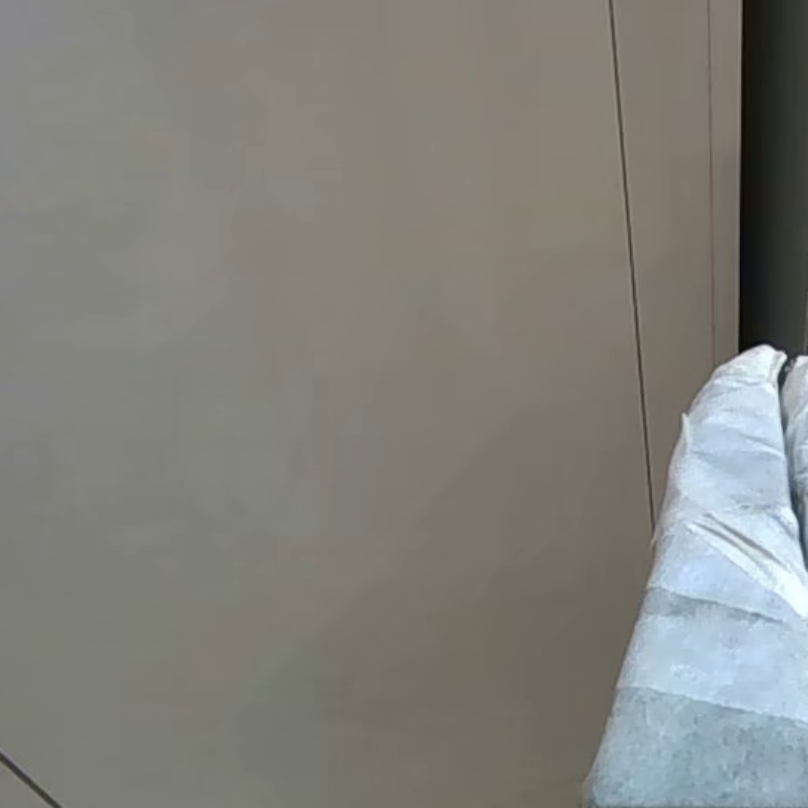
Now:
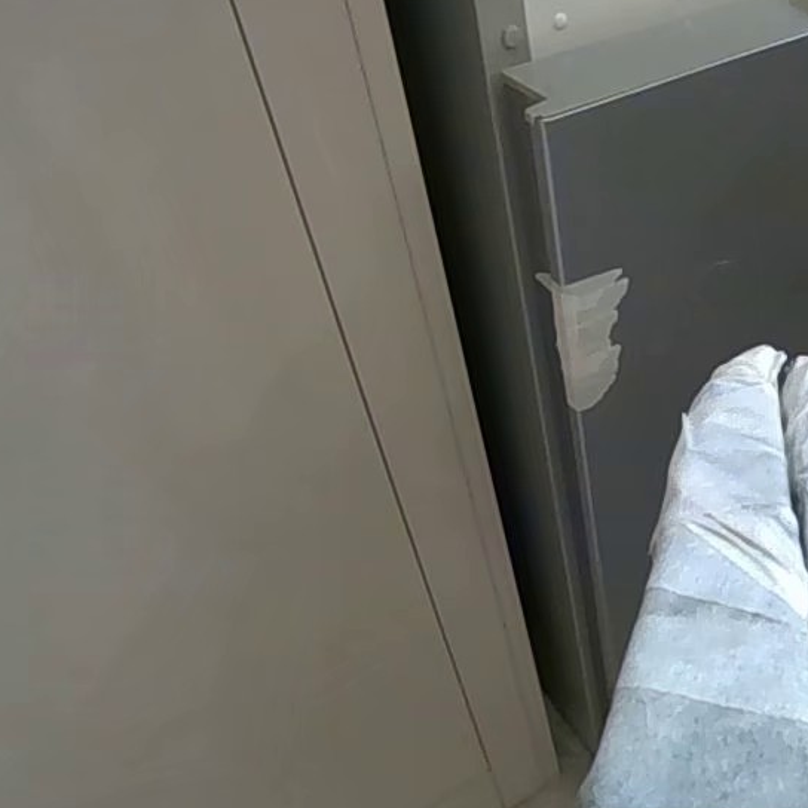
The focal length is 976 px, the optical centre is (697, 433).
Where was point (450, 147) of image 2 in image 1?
[770, 140]
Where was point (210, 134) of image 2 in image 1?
[563, 103]
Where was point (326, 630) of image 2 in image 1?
[556, 582]
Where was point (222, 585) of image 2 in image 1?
[479, 522]
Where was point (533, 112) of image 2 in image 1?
out of view
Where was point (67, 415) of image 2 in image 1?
[390, 343]
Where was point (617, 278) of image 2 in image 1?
out of view
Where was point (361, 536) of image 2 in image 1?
[607, 500]
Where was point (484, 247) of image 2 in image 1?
[782, 241]
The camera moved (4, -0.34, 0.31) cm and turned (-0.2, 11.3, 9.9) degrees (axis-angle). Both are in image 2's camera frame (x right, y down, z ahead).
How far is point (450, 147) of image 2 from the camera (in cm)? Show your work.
Match in image 1: (770, 140)
Lens distortion: small
With the camera's turn undone = (770, 140) rotated by (0.2, -11.3, -9.9) degrees = (525, 142)
Disparity in x = 525 − 450 = 75 px
Pixels from centre = 525 − 697 = -172 px
Depth = (focal length × move right − pixels from centre × move ahead) ÷ disparity = (976 × 4 − (-172) × 0.31) ÷ 75 = (3904 − (-53.32)) ÷ 75 = 3957.32 ÷ 75 = 52.8 cm
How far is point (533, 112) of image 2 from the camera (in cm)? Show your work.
Match in image 1: out of view, so can't triangulate
Depth ≈ 44.6 cm
